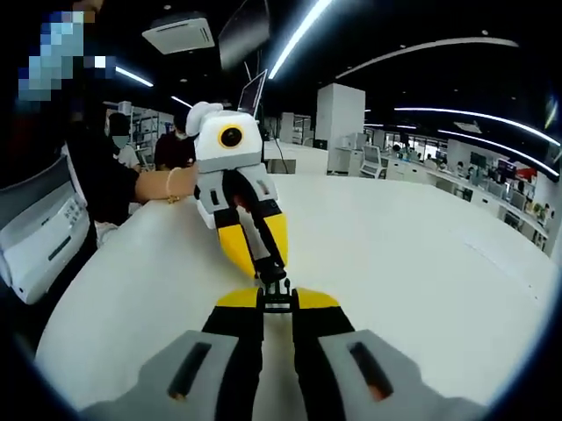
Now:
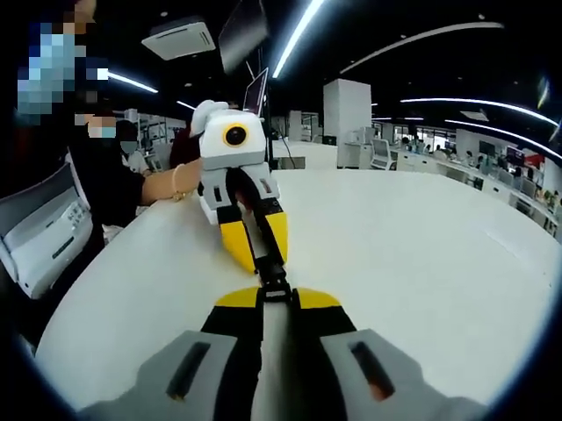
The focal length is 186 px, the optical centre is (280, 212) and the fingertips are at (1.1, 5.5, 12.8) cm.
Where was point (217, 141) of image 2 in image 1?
[212, 143]
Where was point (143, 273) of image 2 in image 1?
[141, 276]
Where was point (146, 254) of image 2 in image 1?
[143, 257]
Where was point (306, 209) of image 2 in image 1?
[302, 212]
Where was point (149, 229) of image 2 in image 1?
[145, 229]
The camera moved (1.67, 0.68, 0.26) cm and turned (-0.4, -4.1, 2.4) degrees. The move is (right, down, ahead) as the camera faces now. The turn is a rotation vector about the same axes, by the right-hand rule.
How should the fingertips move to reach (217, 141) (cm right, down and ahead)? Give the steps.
Same point in image 1: (212, 143)
Lens distortion: too large to triangulate
Depth: about 17.6 cm
Right of the camera: about -6.6 cm
Down from the camera: about -7.5 cm
From the fingertips = (right, down, depth) - fingertips = (-6.6, -7.5, 17.6) - (1.1, 5.5, 12.8) = (-7.7, -13.0, 4.8) cm
Between the fingers? no
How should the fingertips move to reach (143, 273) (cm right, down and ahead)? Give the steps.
Same point in image 1: (141, 276)
Lens distortion: significant, but it mostly cancels in the depth
Without the rotation = (141, 276) rotated by (0.4, 4.1, -2.4) degrees = (164, 277)
Parallax in x = 164 - 143 = 21 px
Pixels from centre = 164 - 280 = -116 px
Depth = (focal length * move right - pixels from centre * move ahead) / parallax = (186 * 1.67 - (-116) * 0.26) / 21 = (310.62 - (-30.16)) / 21 = 340.78 / 21 = 16.2 cm
Right of the camera: about -15.8 cm
Down from the camera: about 6.9 cm
From the fingertips = (right, down, depth) - fingertips = (-15.8, 6.9, 16.2) - (1.1, 5.5, 12.8) = (-16.9, 1.4, 3.4) cm
Between the fingers? no
